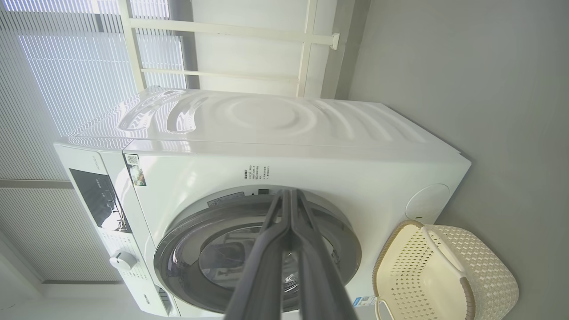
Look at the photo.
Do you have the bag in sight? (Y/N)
N
